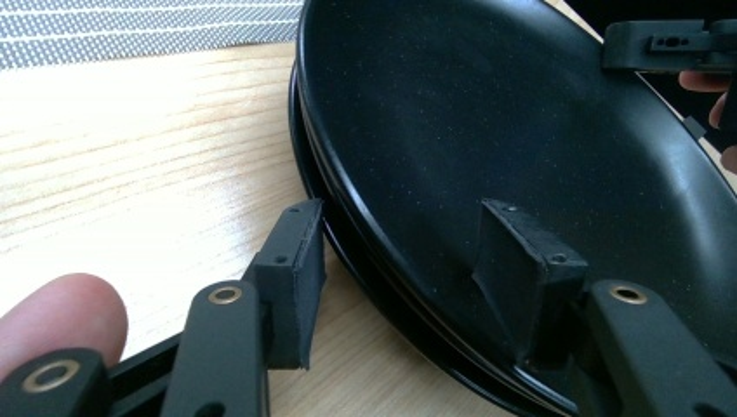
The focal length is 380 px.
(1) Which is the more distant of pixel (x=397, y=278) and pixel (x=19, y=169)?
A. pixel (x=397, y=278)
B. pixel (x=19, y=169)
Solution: B. pixel (x=19, y=169)
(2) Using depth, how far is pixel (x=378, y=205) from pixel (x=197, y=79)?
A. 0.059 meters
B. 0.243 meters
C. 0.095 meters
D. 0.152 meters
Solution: C. 0.095 meters
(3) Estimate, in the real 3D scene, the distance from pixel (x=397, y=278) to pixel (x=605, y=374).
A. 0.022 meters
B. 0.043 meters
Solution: B. 0.043 meters
